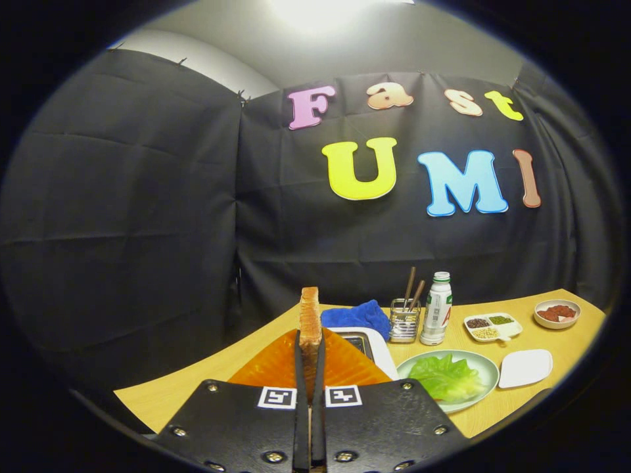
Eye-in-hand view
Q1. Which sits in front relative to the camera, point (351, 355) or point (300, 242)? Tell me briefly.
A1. Closer: point (351, 355)

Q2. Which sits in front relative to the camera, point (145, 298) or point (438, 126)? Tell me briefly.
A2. Closer: point (145, 298)

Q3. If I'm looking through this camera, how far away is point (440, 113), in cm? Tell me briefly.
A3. I'd estimate 69.6 cm.

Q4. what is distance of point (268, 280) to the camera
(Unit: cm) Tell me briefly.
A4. It's 95.6 cm away.

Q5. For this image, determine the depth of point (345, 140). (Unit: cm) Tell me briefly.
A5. 85.0 cm.

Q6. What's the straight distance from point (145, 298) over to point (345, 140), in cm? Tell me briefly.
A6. Estimated: 107.1 cm.

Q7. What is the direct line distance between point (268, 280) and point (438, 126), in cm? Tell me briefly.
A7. Around 111.4 cm.

